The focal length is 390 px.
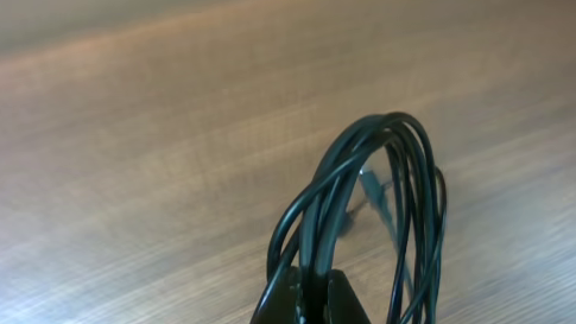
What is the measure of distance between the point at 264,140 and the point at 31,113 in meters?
0.193

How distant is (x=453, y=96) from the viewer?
1.075 ft

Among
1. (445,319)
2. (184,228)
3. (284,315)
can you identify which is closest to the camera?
(284,315)

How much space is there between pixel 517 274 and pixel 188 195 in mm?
249

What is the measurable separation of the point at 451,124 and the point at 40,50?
14.45 inches

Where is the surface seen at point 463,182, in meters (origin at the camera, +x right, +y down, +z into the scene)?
(0.140, 0.016, 0.296)

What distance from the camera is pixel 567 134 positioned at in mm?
310

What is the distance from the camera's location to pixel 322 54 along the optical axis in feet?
1.143

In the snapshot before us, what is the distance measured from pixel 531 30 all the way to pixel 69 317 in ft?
1.501

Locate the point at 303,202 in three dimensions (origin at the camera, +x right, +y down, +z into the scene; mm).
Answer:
(5, 12, 115)

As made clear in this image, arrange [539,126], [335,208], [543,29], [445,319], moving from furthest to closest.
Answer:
[543,29], [539,126], [445,319], [335,208]

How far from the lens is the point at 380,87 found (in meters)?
0.333

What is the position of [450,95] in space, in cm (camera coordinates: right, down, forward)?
(14.4, -5.9, 32.8)

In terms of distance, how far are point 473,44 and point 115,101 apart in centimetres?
32.6

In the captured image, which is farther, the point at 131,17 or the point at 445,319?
the point at 131,17

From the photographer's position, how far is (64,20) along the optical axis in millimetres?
356

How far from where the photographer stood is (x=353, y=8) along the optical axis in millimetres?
370

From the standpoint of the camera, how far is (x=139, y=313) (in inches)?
10.46

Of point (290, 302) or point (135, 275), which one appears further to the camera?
point (135, 275)

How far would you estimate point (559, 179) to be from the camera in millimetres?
295

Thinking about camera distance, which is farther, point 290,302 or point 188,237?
point 188,237

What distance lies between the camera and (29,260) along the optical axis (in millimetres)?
282

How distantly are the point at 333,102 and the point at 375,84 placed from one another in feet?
0.141
